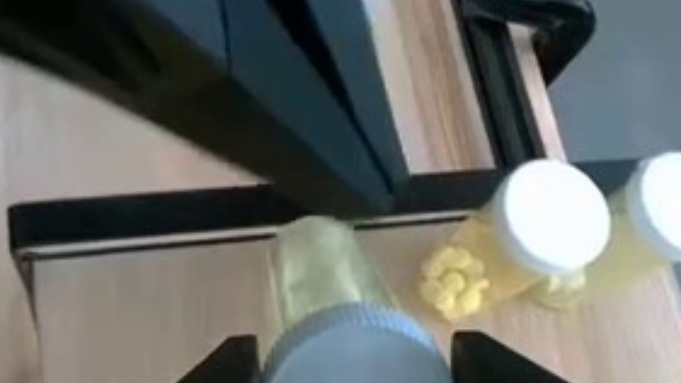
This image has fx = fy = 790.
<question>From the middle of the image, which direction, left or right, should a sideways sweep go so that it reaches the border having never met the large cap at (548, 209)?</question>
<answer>left</answer>
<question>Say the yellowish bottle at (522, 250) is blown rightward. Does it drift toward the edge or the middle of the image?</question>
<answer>the edge</answer>
